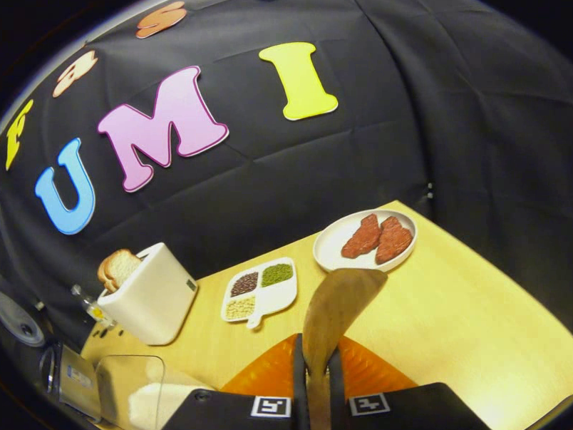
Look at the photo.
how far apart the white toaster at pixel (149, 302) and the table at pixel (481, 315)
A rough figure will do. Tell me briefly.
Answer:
Just about 527 mm.
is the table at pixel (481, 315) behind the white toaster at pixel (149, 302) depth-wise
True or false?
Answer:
false
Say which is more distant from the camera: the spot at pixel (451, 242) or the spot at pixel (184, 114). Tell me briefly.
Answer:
The spot at pixel (184, 114) is the farther one.
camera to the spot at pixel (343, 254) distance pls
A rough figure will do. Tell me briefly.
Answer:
Looks like 402 mm.
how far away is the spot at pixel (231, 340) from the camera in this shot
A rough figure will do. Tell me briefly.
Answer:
316 mm from the camera.
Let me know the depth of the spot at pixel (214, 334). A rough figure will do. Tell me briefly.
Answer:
I'd say 343 mm.
